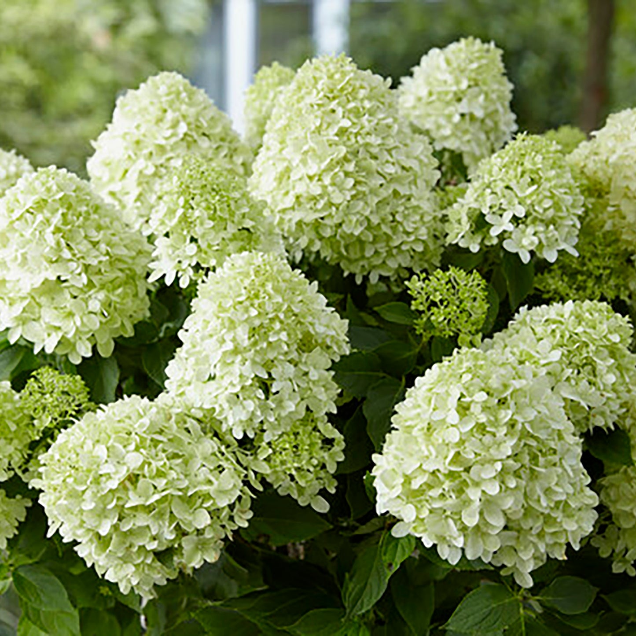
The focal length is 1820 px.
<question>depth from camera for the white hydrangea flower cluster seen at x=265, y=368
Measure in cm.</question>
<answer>Somewhere near 134.4 centimetres.</answer>
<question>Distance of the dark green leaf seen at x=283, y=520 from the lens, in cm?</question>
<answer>Somewhere near 140.0 centimetres.</answer>
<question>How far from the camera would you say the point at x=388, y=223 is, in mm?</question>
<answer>1496 millimetres, roughly.</answer>
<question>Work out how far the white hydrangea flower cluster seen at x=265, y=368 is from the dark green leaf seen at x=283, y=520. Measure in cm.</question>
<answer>I get 13.2 centimetres.</answer>
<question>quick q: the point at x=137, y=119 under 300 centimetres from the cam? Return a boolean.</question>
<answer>true</answer>
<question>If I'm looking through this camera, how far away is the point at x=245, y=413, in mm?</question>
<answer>That's 1329 millimetres.</answer>
